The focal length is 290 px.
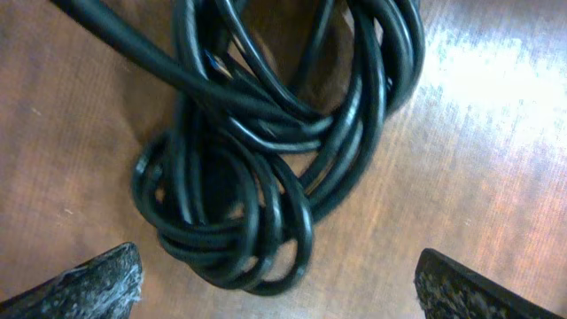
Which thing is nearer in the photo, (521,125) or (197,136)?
(197,136)

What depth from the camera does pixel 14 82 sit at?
0.380 ft

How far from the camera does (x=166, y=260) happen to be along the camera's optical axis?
0.435 feet

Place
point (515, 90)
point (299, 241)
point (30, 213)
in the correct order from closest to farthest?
point (299, 241)
point (30, 213)
point (515, 90)

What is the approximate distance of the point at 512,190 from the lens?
0.504ft

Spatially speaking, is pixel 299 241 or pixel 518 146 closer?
pixel 299 241

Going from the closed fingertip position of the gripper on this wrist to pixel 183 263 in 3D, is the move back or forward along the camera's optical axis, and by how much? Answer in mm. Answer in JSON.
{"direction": "forward", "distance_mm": 39}

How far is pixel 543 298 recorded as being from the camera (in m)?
0.164

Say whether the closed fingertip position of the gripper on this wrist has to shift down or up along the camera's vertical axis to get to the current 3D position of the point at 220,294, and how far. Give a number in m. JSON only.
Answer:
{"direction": "down", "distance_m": 0.031}

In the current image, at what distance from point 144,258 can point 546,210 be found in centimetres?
21.2

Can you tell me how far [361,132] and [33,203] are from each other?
139 mm

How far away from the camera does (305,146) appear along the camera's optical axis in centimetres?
10.7

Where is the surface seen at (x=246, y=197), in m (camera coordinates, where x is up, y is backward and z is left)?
(-0.013, -0.101, 0.013)

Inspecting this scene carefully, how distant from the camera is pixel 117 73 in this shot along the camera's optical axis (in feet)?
0.397

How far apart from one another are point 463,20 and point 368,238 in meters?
0.118

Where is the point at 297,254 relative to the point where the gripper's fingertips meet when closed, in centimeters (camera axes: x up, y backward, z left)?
(0.2, -0.2, -0.5)

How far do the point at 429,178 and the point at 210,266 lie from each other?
11.3 centimetres

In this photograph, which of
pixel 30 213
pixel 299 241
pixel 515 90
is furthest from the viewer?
pixel 515 90

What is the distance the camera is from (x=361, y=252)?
145mm

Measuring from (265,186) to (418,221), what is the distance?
0.092 meters

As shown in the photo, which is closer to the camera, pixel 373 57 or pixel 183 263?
pixel 373 57

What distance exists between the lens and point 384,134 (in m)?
0.140

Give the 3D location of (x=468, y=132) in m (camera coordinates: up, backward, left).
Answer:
(0.014, -0.146, -0.094)

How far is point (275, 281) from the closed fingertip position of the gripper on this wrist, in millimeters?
13

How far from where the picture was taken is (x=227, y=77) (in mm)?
105

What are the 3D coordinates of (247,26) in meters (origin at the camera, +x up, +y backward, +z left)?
(0.059, -0.126, 0.016)

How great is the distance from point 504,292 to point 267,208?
66 mm
